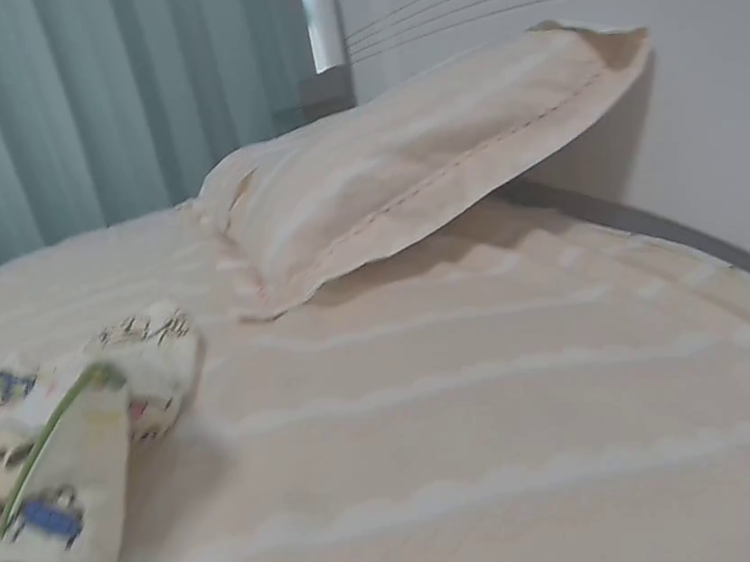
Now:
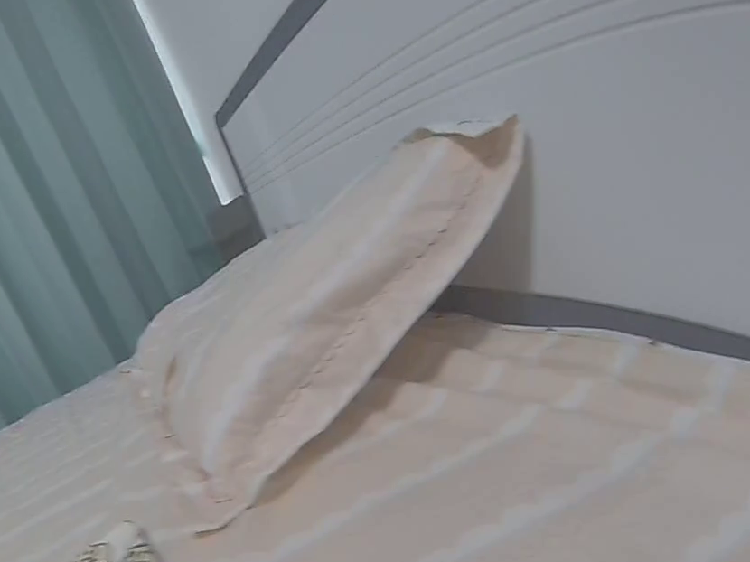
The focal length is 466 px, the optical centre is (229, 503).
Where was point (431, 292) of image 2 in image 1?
[528, 160]
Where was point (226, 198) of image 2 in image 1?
[323, 66]
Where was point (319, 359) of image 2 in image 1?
[402, 189]
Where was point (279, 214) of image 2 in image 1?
[379, 83]
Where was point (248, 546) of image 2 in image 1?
[295, 334]
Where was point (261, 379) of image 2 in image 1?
[340, 192]
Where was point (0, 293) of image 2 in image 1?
[67, 116]
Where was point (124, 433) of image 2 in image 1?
[176, 249]
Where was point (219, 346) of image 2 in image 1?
[302, 158]
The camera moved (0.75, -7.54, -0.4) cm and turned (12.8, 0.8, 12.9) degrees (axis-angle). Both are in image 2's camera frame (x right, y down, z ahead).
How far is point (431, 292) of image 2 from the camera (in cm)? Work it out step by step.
In image 1: (528, 160)
Lens distortion: too large to triangulate
Estimated depth ≈ 34.1 cm
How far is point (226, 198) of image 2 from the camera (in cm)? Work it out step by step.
In image 1: (323, 66)
Lens distortion: too large to triangulate
Estimated depth ≈ 121.0 cm
